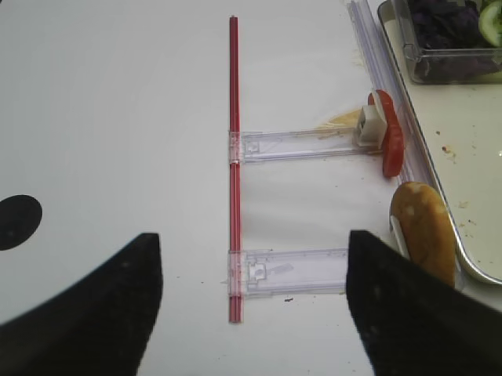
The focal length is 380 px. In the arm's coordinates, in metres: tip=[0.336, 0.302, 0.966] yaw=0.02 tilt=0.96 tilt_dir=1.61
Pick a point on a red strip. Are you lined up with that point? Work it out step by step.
Red strip: at (236, 233)
Spot straight below the gripper: (261, 359)
Error right in the image ≈ -0.021 m
Error up in the image ≈ 0.105 m
Image right, in the arm's axes = (cos(yaw), sin(yaw)) = (cos(0.02), sin(0.02)) = (1.000, 0.020)
Image up, in the arm's axes = (-sin(yaw), cos(yaw)) = (-0.020, 1.000)
Move = error right × image right + error up × image up = -0.021 × (1.000, 0.020) + 0.105 × (-0.020, 1.000) = (-0.023, 0.105) m
Target = tip + move = (0.336, 0.302) + (-0.023, 0.105) = (0.313, 0.407) m
Length of the move = √((-0.023)² + 0.105²) = 0.107 m
Lined up (within 0.02 m)? 0.107 ≥ 0.02, so no
